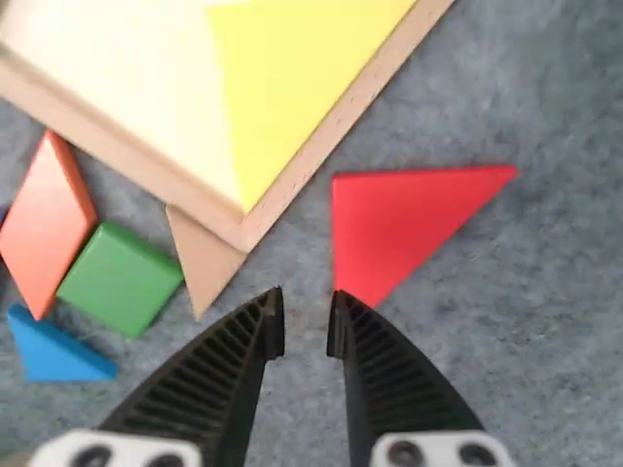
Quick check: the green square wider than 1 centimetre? Yes.
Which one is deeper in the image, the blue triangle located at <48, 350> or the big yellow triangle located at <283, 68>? blue triangle
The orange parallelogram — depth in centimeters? 16.0
